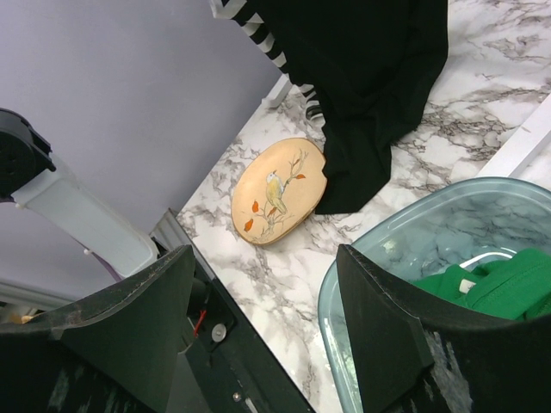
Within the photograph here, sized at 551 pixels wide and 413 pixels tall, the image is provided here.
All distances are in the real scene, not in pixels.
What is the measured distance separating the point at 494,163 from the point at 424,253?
0.423 ft

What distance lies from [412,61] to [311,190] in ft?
0.785

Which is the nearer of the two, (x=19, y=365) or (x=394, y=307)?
(x=19, y=365)

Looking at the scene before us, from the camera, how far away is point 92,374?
0.067 meters

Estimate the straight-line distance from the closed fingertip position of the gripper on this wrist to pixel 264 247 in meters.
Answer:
0.423

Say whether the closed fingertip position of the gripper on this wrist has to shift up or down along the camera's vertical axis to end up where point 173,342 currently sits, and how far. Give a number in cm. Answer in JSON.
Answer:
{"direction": "down", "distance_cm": 2.7}

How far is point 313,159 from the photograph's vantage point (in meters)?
0.566

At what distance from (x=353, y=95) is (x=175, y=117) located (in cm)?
41.2

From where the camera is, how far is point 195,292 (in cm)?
56.1

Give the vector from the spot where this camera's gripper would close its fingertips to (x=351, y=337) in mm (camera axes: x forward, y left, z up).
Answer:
(-29, -32, -27)

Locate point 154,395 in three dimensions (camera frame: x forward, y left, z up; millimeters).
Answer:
(99, 37, -55)

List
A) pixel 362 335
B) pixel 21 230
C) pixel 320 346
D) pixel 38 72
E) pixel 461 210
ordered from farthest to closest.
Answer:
pixel 21 230 → pixel 38 72 → pixel 320 346 → pixel 461 210 → pixel 362 335

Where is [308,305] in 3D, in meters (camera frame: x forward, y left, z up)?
(0.470, -0.043, -0.134)

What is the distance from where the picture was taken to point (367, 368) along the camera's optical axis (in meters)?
0.100

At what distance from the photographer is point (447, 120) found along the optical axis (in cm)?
46.5

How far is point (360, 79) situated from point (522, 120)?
208 mm

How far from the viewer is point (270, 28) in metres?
0.417

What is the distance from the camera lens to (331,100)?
50.3cm

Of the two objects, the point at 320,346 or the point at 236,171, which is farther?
the point at 236,171

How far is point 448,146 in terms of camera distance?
0.446 meters

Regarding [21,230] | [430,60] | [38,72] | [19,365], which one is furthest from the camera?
[21,230]

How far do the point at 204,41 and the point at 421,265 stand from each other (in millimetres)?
597

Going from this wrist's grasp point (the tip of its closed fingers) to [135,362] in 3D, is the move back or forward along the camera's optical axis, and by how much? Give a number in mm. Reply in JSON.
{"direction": "back", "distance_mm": 62}

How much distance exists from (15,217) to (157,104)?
0.349 m

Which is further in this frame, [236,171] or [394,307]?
[236,171]

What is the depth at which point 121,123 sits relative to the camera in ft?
2.210

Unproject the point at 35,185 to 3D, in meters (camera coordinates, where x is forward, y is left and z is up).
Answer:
(0.364, 0.264, 0.025)
